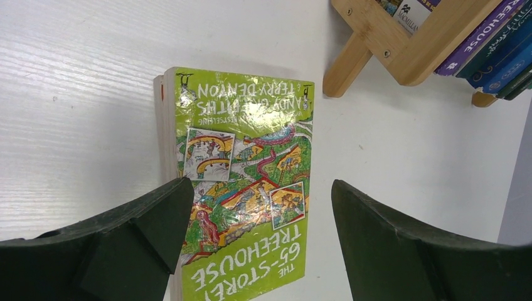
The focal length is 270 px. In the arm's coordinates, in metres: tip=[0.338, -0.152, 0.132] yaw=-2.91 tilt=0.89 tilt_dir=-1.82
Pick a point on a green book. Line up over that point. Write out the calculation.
Green book: pixel (235, 126)
Spot straight below the gripper: (219, 164)
Gap right in the picture ≈ 0.014 m
Gap up in the picture ≈ 0.029 m
Picture right, in the arm's axes = (cos(yaw), sin(yaw)) = (cos(-2.91), sin(-2.91)) = (-0.973, -0.230)
Picture up, in the arm's axes = (-sin(yaw), cos(yaw)) = (0.230, -0.973)
Move = gap right × picture right + gap up × picture up = 0.014 × (-0.973, -0.230) + 0.029 × (0.230, -0.973) = (-0.007, -0.031) m
Goal = tip + move = (0.338, -0.152) + (-0.007, -0.031) = (0.331, -0.183) m
Length of the move = √((-0.007)² + (-0.031)²) = 0.032 m
Lined up to begin with (within 0.02 m)? 0.032 ≥ 0.02, so no
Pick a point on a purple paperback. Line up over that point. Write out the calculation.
Purple paperback: pixel (481, 34)
Spot straight below the gripper: (219, 164)
Gap right in the picture ≈ 0.173 m
Gap up in the picture ≈ 0.097 m
Picture right, in the arm's axes = (cos(yaw), sin(yaw)) = (cos(-2.91), sin(-2.91)) = (-0.973, -0.230)
Picture up, in the arm's axes = (-sin(yaw), cos(yaw)) = (0.230, -0.973)
Move = gap right × picture right + gap up × picture up = 0.173 × (-0.973, -0.230) + 0.097 × (0.230, -0.973) = (-0.146, -0.134) m
Goal = tip + move = (0.338, -0.152) + (-0.146, -0.134) = (0.192, -0.286) m
Length of the move = √((-0.146)² + (-0.134)²) = 0.198 m
Lined up to begin with (within 0.02 m)? 0.198 ≥ 0.02, so no
